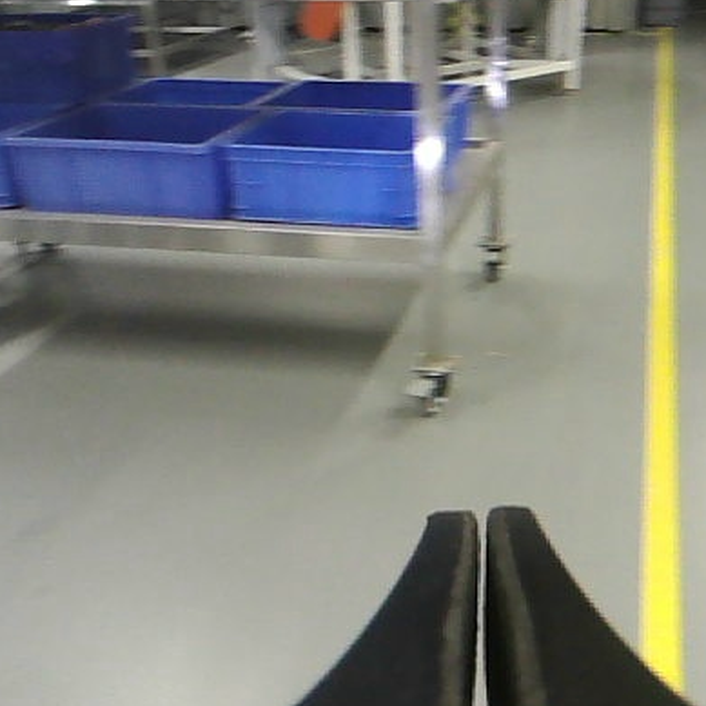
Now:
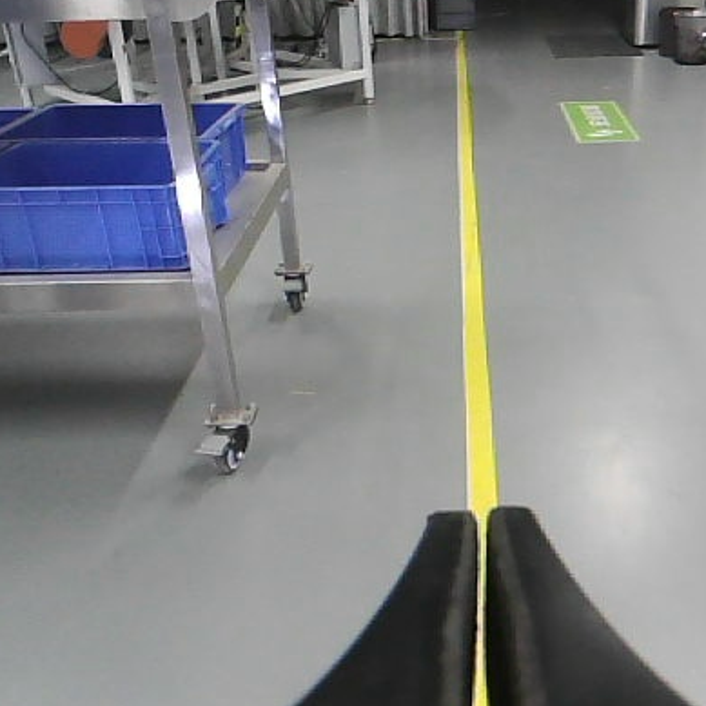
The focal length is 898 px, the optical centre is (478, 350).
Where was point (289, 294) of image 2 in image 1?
[488, 265]
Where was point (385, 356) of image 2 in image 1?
[576, 328]
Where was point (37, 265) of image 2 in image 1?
[291, 216]
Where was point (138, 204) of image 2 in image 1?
[380, 167]
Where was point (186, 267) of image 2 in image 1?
[413, 226]
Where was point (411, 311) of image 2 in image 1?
[602, 289]
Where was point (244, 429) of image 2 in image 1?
[446, 377]
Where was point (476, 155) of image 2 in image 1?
[675, 148]
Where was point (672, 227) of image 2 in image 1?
out of view
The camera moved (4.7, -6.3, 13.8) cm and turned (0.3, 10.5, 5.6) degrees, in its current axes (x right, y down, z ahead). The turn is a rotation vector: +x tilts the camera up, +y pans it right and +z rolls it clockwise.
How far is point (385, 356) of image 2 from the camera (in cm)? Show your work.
Match in image 1: (576, 328)
Lens distortion: small
Corrected for the turn = (576, 328) rotated by (-0.3, -10.5, -5.6) degrees = (409, 331)
Shift in y = 331 - 356 = -25 px
Pixels from centre = 331 - 350 = -19 px
Depth = (focal length × move down - pixels from centre × move ahead) / shift = (898 × (-6.3) - (-19) × 13.8) / (-25) = (-5657.4 - (-262.2)) / (-25) = -5395.2 / (-25) = 215.8 cm
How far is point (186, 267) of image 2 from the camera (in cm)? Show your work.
Match in image 1: (413, 226)
Lens distortion: small
Corrected for the turn = (413, 226) rotated by (-0.3, -10.5, -5.6) degrees = (232, 242)
Shift in x = 232 - 186 = 46 px
Pixels from centre = 232 - 478 = -246 px
Depth = (focal length × move right - pixels from centre × move ahead) / shift = (898 × 4.7 - (-246) × 13.8) / 46 = (4220.6 - (-3394.8)) / 46 = 7615.4 / 46 = 165.6 cm
